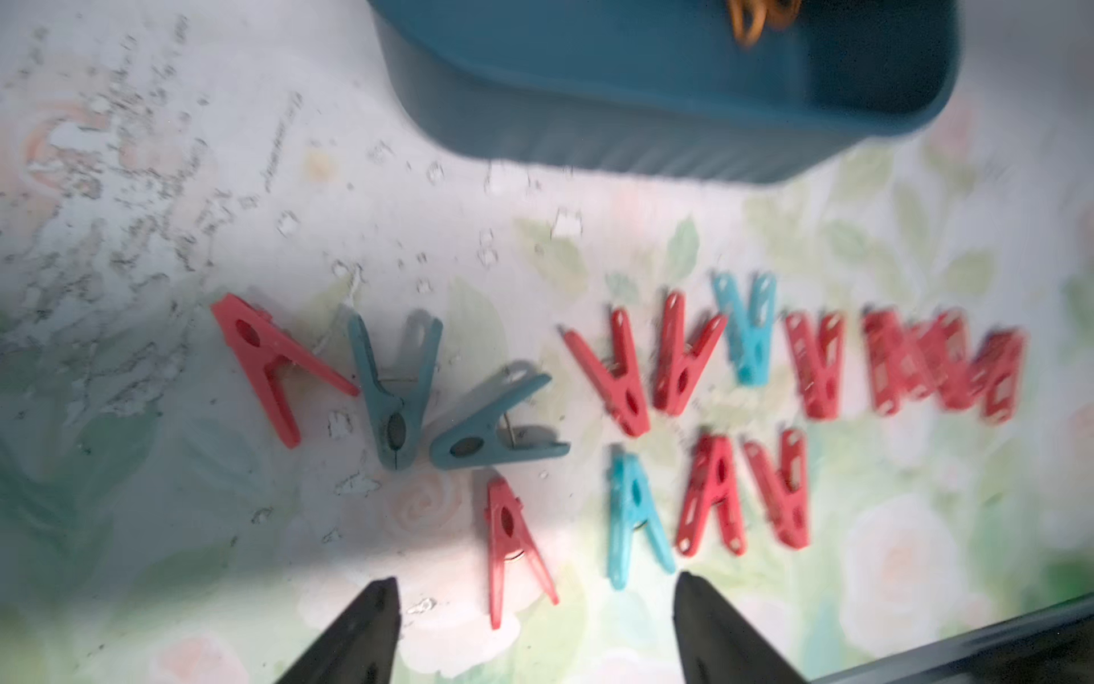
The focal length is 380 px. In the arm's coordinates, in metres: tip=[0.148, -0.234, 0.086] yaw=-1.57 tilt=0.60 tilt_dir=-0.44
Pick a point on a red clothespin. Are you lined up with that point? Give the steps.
Red clothespin: pixel (264, 347)
Where the gripper would land if it went straight down: (490, 507)
Error right in the picture ≈ -0.083 m
Error up in the picture ≈ 0.059 m
Picture right, in the arm's axes = (cos(yaw), sin(yaw)) = (cos(-1.57), sin(-1.57)) = (0.001, -1.000)
Picture up, in the arm's axes = (-sin(yaw), cos(yaw)) = (1.000, 0.001)
Move = error right × picture right + error up × picture up = -0.083 × (0.001, -1.000) + 0.059 × (1.000, 0.001) = (0.059, 0.083) m
New position = tip + move = (0.148, -0.234) + (0.059, 0.083) = (0.207, -0.151) m
Length of the move = √(0.059² + 0.083²) = 0.102 m
Lined up (within 0.02 m)? 0.102 ≥ 0.02, so no
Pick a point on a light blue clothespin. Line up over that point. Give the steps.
Light blue clothespin: pixel (632, 500)
Where the gripper would land if it went straight down: (490, 507)
Error right in the picture ≈ 0.064 m
Error up in the picture ≈ -0.001 m
Picture right, in the arm's axes = (cos(yaw), sin(yaw)) = (cos(-1.57), sin(-1.57)) = (0.001, -1.000)
Picture up, in the arm's axes = (-sin(yaw), cos(yaw)) = (1.000, 0.001)
Move = error right × picture right + error up × picture up = 0.064 × (0.001, -1.000) + (-0.001) × (1.000, 0.001) = (-0.001, -0.064) m
New position = tip + move = (0.148, -0.234) + (-0.001, -0.064) = (0.147, -0.298) m
Length of the move = √((-0.001)² + (-0.064)²) = 0.064 m
Lined up to begin with (within 0.02 m)? 0.064 ≥ 0.02, so no
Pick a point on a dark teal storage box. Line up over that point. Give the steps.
Dark teal storage box: pixel (613, 69)
Where the gripper would land if it went straight down: (490, 507)
Error right in the picture ≈ 0.061 m
Error up in the picture ≈ 0.194 m
Picture right, in the arm's axes = (cos(yaw), sin(yaw)) = (cos(-1.57), sin(-1.57)) = (0.001, -1.000)
Picture up, in the arm's axes = (-sin(yaw), cos(yaw)) = (1.000, 0.001)
Move = error right × picture right + error up × picture up = 0.061 × (0.001, -1.000) + 0.194 × (1.000, 0.001) = (0.194, -0.061) m
New position = tip + move = (0.148, -0.234) + (0.194, -0.061) = (0.342, -0.295) m
Length of the move = √(0.194² + (-0.061)²) = 0.203 m
Lined up to begin with (within 0.02 m)? 0.203 ≥ 0.02, so no
